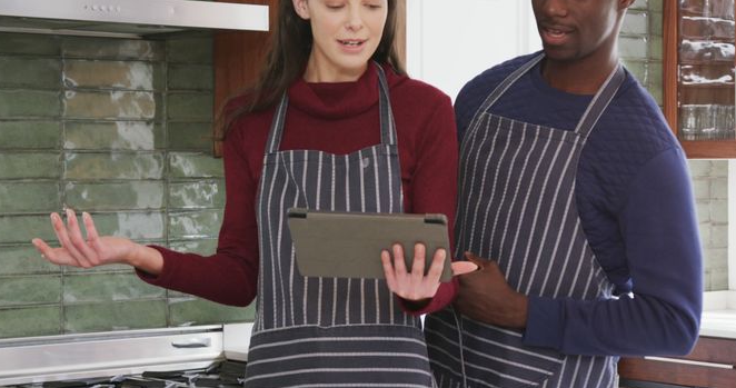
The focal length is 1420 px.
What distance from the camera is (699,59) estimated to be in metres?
4.68

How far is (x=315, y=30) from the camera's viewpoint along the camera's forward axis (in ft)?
7.98

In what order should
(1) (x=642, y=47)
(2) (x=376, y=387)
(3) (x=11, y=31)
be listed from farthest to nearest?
(1) (x=642, y=47) → (3) (x=11, y=31) → (2) (x=376, y=387)

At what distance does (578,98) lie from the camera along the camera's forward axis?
250 centimetres

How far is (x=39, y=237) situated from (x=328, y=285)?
1.62 meters

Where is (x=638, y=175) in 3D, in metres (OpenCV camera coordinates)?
(0.45, -0.03, 2.34)

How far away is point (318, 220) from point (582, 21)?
0.70m

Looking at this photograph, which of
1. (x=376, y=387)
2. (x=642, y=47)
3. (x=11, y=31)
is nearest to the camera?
(x=376, y=387)

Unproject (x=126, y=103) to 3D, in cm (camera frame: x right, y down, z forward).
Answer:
(-65, -24, 387)

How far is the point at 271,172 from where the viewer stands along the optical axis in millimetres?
2399

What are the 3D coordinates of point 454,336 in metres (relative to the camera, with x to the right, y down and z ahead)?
(0.15, 0.25, 2.51)

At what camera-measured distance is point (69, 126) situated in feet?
12.4

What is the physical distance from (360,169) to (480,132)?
32cm

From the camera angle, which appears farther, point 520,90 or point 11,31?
point 11,31

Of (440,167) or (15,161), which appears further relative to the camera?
(15,161)

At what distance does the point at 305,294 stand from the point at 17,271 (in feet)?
5.09

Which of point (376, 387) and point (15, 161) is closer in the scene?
point (376, 387)

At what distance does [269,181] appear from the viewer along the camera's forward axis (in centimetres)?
240

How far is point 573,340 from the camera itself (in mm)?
2356

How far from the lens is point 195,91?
13.0ft

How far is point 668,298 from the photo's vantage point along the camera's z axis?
2280 mm

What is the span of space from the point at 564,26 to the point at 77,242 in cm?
89

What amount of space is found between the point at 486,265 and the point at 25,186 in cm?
171
